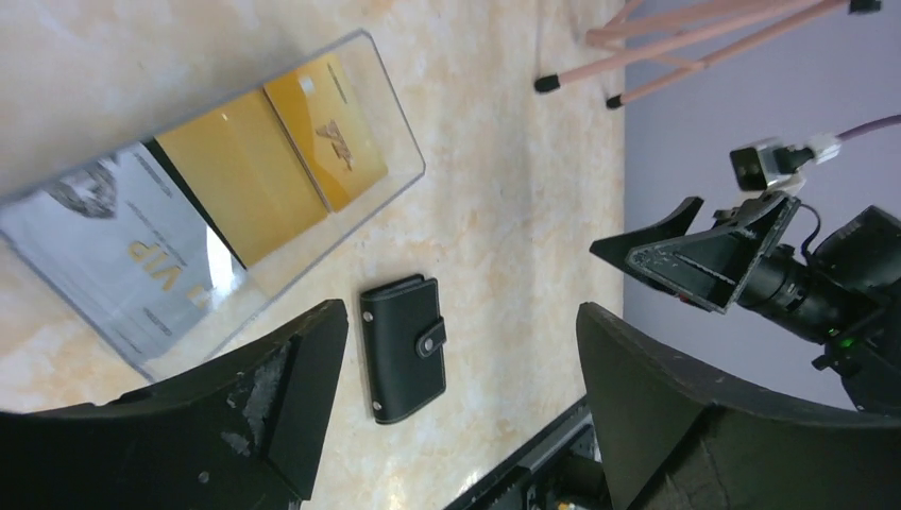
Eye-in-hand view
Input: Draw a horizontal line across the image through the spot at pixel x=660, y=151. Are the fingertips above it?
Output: no
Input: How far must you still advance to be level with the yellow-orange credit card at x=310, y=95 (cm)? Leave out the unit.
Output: 16.7
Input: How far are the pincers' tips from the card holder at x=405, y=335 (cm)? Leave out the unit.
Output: 22.6
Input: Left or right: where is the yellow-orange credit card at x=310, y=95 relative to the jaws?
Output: left
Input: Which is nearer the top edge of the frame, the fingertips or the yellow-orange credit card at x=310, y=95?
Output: the yellow-orange credit card at x=310, y=95
